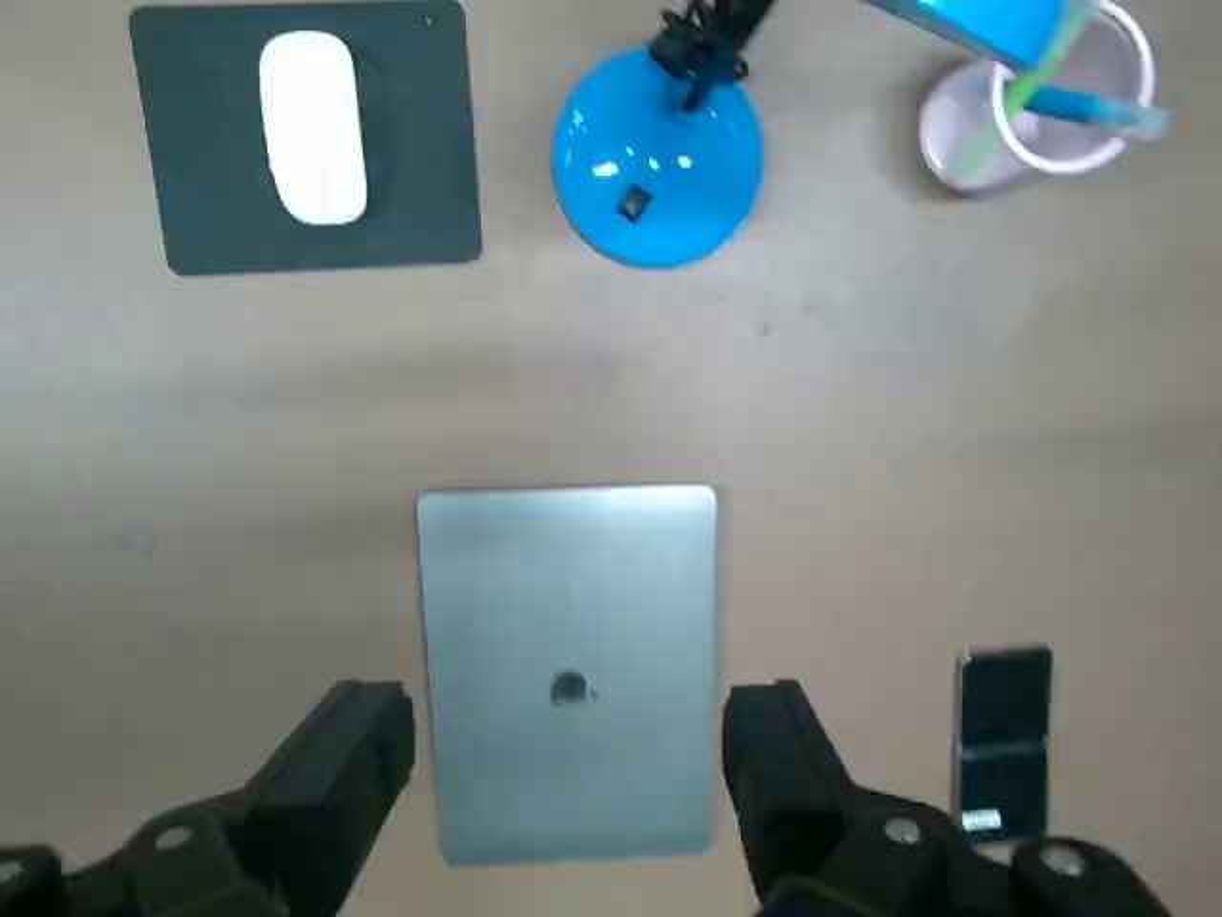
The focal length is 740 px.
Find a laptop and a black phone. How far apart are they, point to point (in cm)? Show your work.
Laptop: pixel (569, 600), depth: about 54.1 cm
Black phone: pixel (1003, 686), depth: about 58.2 cm
Offset across the image: about 34.9 cm
Depth offset = 58.2 - 54.1 = 4.1 cm
Distance = sqrt(offset across the image^2 + depth offset^2) = sqrt(34.9^2 + 4.1^2) = 35.1 cm
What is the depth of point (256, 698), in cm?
54.7
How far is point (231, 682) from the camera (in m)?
0.54
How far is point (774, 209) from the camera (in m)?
0.50
